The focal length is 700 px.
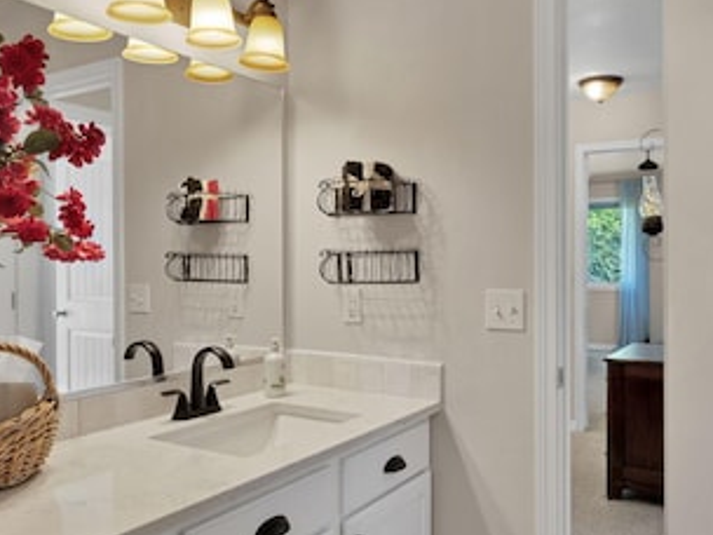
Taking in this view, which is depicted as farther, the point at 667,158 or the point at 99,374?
the point at 667,158

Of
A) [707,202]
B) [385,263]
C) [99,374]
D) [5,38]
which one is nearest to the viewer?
[5,38]

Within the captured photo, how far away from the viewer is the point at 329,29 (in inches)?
93.0

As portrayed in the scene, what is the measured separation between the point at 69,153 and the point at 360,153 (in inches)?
43.5

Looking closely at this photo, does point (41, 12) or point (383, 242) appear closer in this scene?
point (41, 12)

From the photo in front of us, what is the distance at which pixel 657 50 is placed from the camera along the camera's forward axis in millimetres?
4089

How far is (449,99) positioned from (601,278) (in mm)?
8026

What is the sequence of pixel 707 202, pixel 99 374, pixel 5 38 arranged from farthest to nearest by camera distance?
pixel 707 202 > pixel 99 374 > pixel 5 38

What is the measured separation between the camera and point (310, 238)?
2.43m

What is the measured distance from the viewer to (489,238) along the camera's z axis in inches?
82.2

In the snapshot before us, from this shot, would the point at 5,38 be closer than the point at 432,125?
Yes

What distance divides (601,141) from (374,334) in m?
3.48

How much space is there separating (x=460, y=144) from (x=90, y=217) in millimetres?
1080

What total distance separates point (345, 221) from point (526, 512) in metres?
1.06

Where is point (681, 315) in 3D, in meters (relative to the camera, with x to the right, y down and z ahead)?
(1.33, 0.19, 2.81)

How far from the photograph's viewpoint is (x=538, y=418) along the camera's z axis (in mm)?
2014

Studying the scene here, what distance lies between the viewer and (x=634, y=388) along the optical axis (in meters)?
3.59

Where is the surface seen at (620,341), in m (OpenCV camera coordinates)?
(3.51, 0.96, 9.18)

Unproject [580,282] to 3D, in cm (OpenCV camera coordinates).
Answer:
(147, 9, 452)

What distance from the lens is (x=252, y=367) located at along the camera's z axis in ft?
7.76

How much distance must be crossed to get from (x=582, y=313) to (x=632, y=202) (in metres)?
5.09

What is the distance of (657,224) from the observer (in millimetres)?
5442

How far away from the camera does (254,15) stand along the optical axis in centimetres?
220
